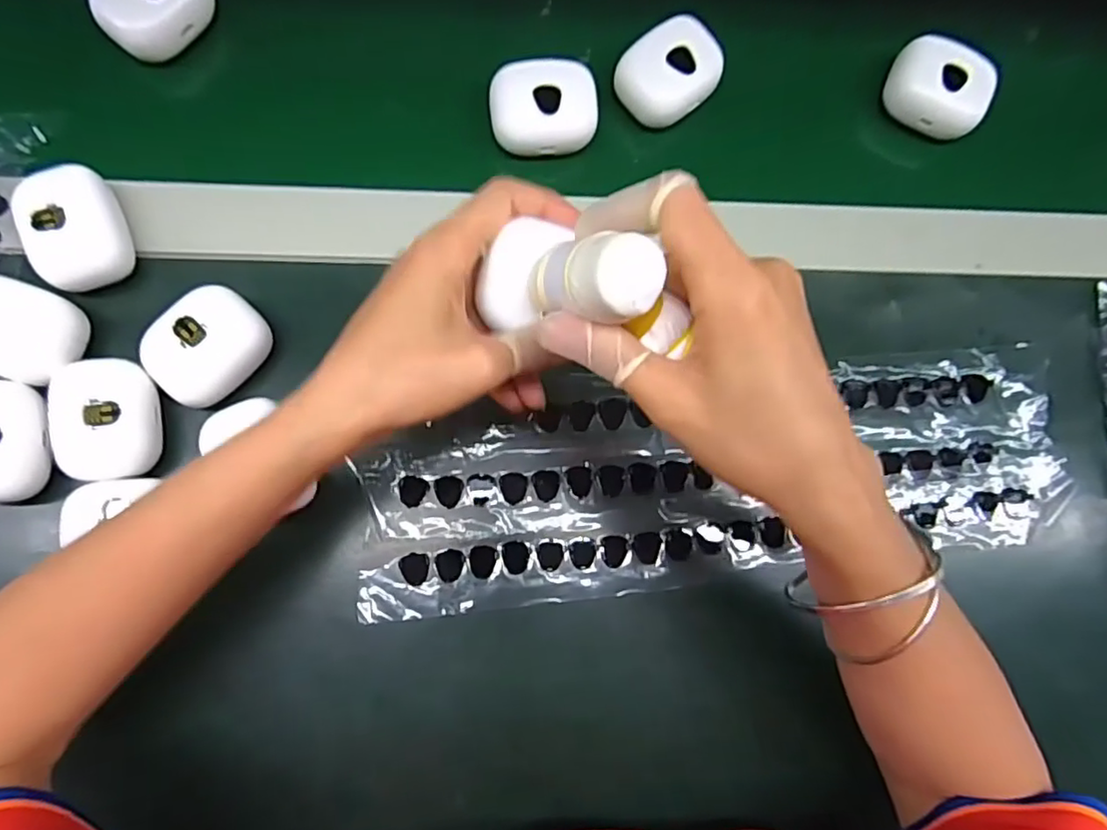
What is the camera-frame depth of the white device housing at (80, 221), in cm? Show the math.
Edge pixels: (50, 168), (94, 291)
Real size across the line of sight ≈ 6.6 cm
Size in pixels = √((94 − 50)² + (291 − 168)²) = 131 px
Focal length ≈ 610 px
Distance from the camera = focal length × real size / size in pixels = 610 × 6.6 / 131 = 30.7 cm
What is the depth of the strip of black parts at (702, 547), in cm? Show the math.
Edge pixels: (365, 551), (1058, 476)
Real size across the line of sight ≈ 38.3 cm
Size in pixels = √((1058 − 365)² + (551 − 476)²) = 697 px
Distance from the camera = focal length × real size / size in pixels = 610 × 38.3 / 697 = 33.5 cm
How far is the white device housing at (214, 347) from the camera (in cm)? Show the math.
Edge pixels: (249, 302), (161, 390)
Real size across the line of sight ≈ 6.3 cm
Size in pixels = √((249 − 161)² + (390 − 302)²) = 124 px
Distance from the camera = focal length × real size / size in pixels = 610 × 6.3 / 124 = 31.0 cm
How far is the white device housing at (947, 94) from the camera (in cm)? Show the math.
Edge pixels: (892, 64), (989, 112)
Real size across the line of sight ≈ 6.4 cm
Size in pixels = √((989 − 892)² + (112 − 64)²) = 108 px
Distance from the camera = focal length × real size / size in pixels = 610 × 6.4 / 108 = 36.1 cm
